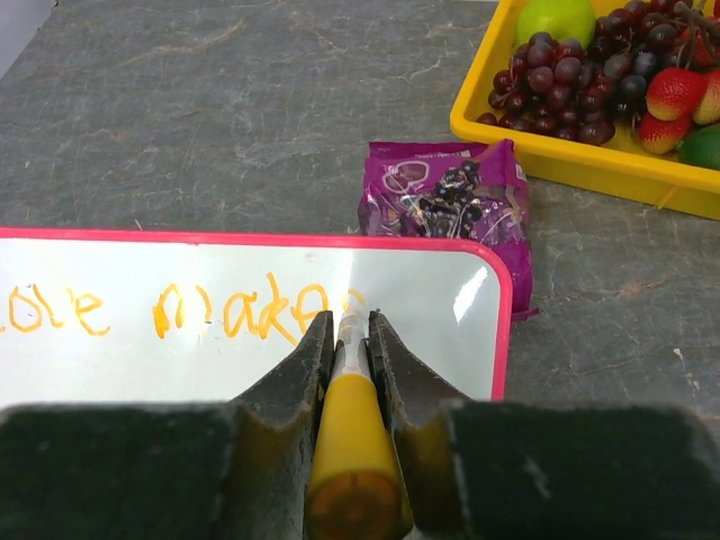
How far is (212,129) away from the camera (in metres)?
0.511

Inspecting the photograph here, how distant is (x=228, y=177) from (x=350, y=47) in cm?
21.7

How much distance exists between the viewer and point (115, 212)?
1.601ft

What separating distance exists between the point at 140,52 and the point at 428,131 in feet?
1.399

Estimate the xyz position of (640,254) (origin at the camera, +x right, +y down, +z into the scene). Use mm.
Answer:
(236, -13, 365)

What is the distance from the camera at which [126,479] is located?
0.031 metres

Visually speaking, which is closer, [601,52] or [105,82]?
[601,52]

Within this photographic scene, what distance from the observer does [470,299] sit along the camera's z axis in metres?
0.210

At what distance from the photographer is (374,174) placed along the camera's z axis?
0.363 metres

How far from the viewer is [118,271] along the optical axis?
0.227 m

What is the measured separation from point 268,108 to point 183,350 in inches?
14.20

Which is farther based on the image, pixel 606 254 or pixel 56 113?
pixel 56 113

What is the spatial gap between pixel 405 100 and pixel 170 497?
494 mm

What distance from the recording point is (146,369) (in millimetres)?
236

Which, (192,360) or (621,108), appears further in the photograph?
(621,108)

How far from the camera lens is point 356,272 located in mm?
214

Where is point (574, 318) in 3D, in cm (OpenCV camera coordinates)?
(17.5, 3.9, 35.4)
